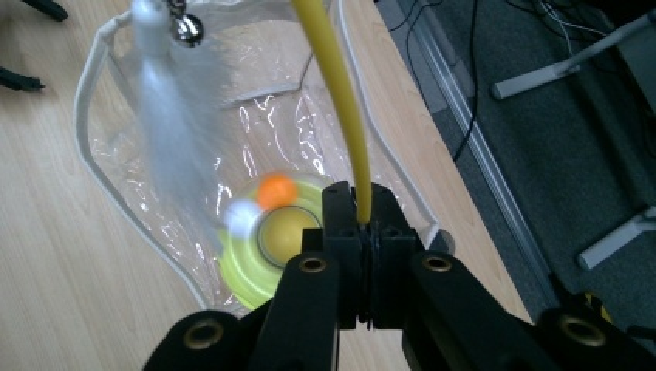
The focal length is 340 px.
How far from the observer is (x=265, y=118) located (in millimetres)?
453

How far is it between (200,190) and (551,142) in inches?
62.35

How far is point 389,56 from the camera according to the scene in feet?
1.725

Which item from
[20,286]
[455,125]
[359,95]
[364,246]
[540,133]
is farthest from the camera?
[540,133]

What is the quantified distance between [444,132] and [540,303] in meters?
0.782

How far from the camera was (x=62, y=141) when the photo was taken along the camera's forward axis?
38.6cm

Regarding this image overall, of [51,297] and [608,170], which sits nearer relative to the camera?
[51,297]

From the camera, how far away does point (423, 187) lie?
499 millimetres

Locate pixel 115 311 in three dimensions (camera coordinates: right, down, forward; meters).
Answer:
(-0.234, 0.140, 0.368)

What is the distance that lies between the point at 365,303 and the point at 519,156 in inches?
61.86

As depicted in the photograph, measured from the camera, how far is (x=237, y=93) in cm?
45.0

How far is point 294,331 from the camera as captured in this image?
55 mm

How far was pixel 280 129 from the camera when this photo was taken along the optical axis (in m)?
0.455

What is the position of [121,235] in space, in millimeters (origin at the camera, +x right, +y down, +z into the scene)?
(-236, 58, 383)

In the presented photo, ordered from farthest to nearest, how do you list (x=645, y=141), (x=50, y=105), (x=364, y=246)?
(x=645, y=141) → (x=50, y=105) → (x=364, y=246)

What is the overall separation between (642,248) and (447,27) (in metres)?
1.320

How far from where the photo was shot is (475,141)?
1.384 m

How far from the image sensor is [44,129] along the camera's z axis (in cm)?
38.4

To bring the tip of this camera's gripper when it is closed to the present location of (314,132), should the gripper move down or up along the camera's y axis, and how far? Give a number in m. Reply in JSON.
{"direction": "up", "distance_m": 0.080}

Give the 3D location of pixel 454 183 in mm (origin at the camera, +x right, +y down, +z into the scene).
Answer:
(194, -3, 514)

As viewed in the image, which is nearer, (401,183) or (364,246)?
(364,246)

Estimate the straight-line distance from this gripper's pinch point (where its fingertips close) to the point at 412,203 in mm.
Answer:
393

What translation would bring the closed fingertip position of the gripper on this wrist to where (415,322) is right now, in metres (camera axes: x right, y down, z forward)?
(0.011, 0.024, -0.039)

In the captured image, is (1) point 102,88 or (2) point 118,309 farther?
(1) point 102,88

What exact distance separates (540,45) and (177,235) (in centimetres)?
181.8

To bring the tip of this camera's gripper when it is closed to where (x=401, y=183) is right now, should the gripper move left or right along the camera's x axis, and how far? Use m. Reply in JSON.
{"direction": "right", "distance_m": 0.099}

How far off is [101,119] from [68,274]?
180 mm
